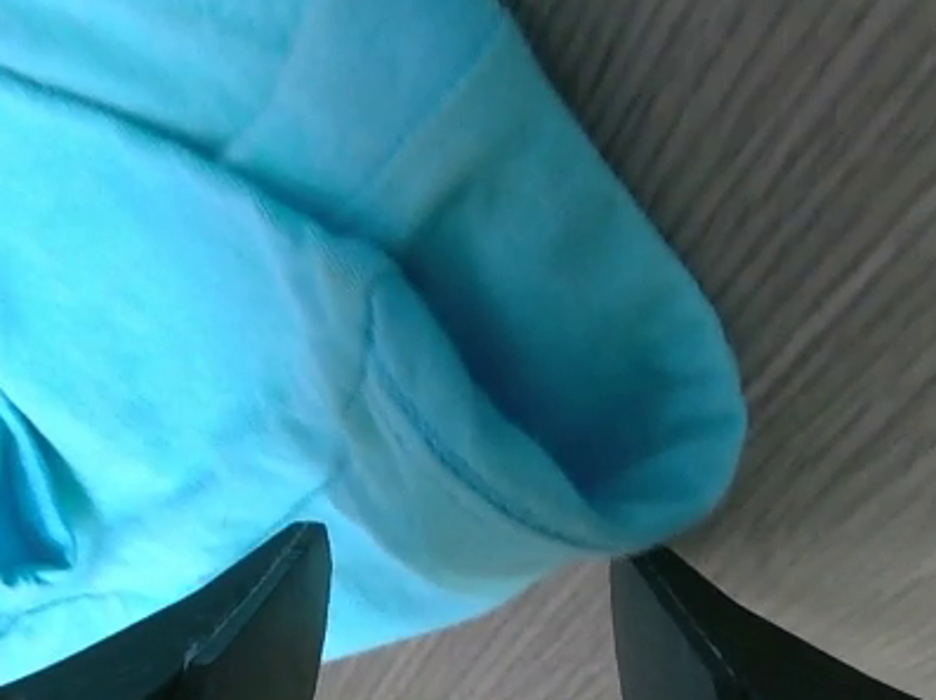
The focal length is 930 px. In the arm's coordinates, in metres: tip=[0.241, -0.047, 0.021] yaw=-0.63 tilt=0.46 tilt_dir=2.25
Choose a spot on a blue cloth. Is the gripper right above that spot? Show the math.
Blue cloth: at (173, 220)
Going straight down, the gripper lands at: (464, 543)
Offset right in the image ≈ -0.050 m
Offset up in the image ≈ 0.044 m
Image right, in the arm's axes = (cos(yaw), sin(yaw)) = (cos(-0.63), sin(-0.63)) = (0.808, -0.589)
Image up, in the arm's axes = (-sin(yaw), cos(yaw)) = (0.589, 0.808)
Move = offset right * image right + offset up * image up = -0.050 * (0.808, -0.589) + 0.044 * (0.589, 0.808) = (-0.014, 0.065) m
New position = tip + move = (0.241, -0.047) + (-0.014, 0.065) = (0.227, 0.018) m
Length of the move = sqrt((-0.014)^2 + 0.065^2) = 0.066 m
Lined up (within 0.02 m)? 0.066 >= 0.02, so no
